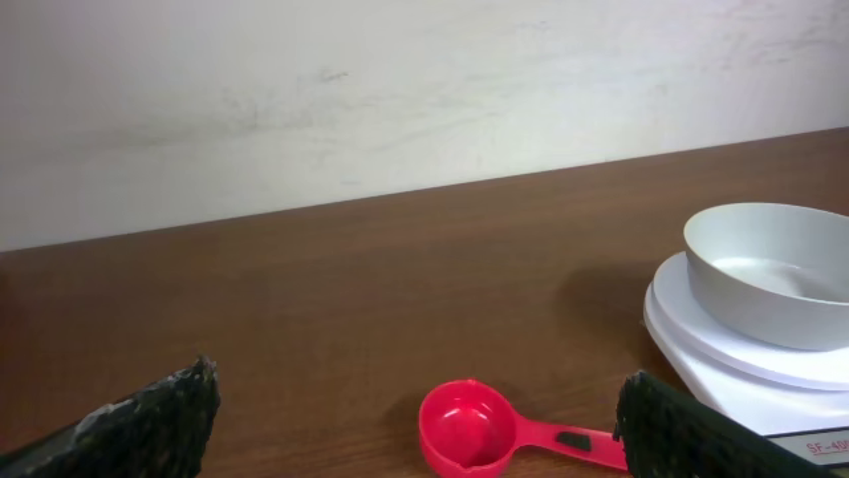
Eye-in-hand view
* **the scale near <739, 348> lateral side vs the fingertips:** right
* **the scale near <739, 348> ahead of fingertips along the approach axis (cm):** 14
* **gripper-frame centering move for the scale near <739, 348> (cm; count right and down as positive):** [20, 11]
